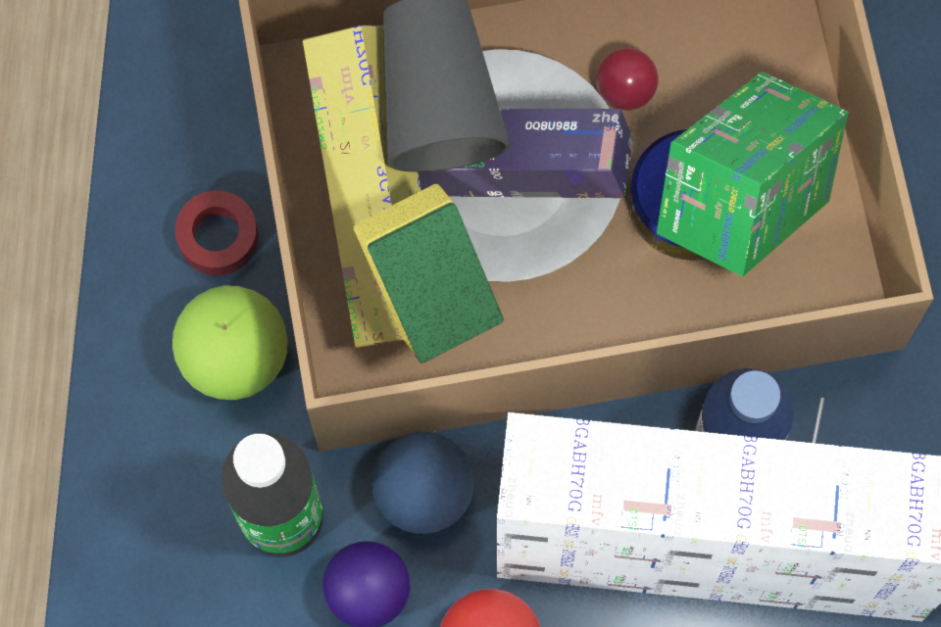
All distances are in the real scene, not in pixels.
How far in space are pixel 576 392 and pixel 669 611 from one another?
0.514 ft

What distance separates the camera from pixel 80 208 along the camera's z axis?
99.63 inches

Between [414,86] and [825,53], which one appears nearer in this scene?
[414,86]

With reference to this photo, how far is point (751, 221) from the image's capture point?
1598 mm

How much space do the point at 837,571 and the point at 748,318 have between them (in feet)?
0.801

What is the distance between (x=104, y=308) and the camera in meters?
1.738

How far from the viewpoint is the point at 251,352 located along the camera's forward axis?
1662 millimetres

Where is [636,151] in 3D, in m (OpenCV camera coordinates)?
(0.115, -0.112, 1.763)

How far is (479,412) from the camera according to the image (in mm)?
1684

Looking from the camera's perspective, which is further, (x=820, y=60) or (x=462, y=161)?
(x=820, y=60)

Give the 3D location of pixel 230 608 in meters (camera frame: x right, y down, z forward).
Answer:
(-0.158, 0.194, 1.681)

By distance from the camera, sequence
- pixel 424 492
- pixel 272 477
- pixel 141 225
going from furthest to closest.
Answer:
pixel 141 225
pixel 424 492
pixel 272 477

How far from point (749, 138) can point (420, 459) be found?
0.962ft

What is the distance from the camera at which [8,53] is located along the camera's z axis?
8.454 feet

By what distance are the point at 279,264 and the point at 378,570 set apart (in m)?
0.240

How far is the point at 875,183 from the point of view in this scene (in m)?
1.696

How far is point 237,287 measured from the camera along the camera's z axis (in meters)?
1.687

